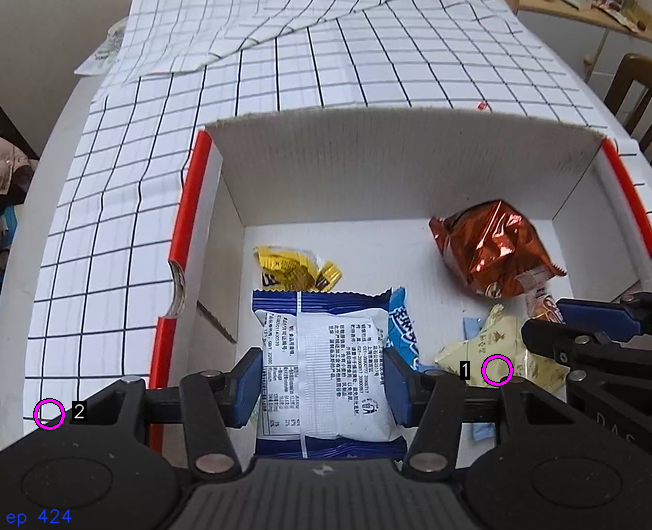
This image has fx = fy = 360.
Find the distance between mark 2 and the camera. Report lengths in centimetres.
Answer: ~22.5 cm
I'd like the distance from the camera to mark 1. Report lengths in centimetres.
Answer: ~18.1 cm
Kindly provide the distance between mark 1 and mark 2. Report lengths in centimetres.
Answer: ~34.3 cm
